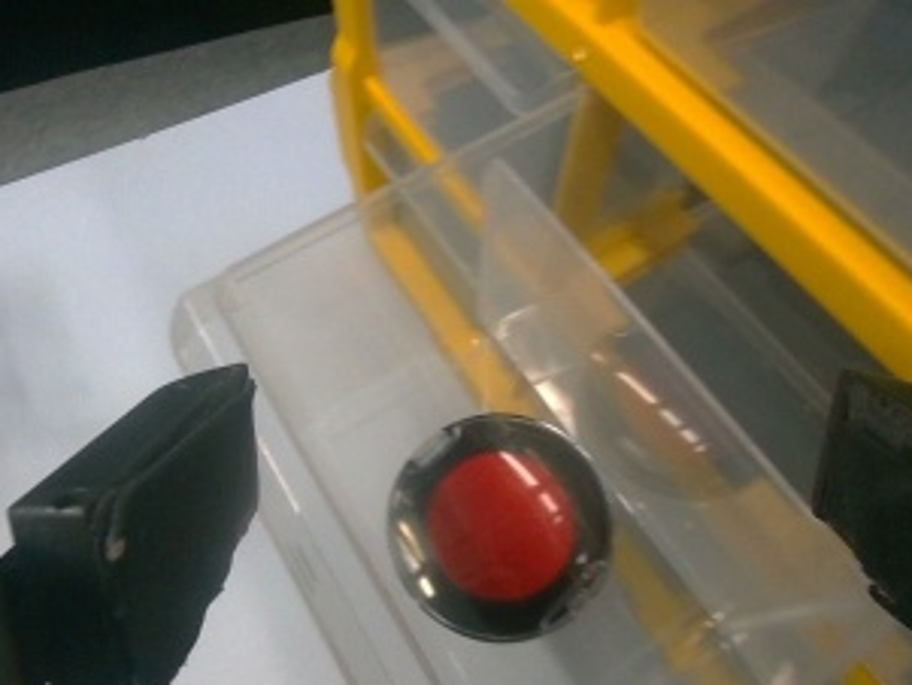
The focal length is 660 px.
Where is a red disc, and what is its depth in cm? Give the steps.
Location: (498, 516)
Endpoints: (428, 525), (574, 525)
Size in the image = 574 - 428 = 146 px
True size ~ 3.9 cm
Distance from the camera = focal length * true size / size in the image = 660 * 3.9 / 146 = 17.6 cm
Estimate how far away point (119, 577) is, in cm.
6.3
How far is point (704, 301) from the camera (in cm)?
23.9
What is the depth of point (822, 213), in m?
0.12
